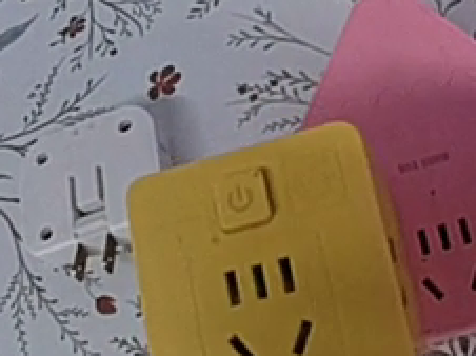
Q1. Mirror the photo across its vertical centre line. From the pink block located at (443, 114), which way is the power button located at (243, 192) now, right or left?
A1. right

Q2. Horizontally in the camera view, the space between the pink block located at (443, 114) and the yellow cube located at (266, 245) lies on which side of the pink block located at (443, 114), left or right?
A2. left

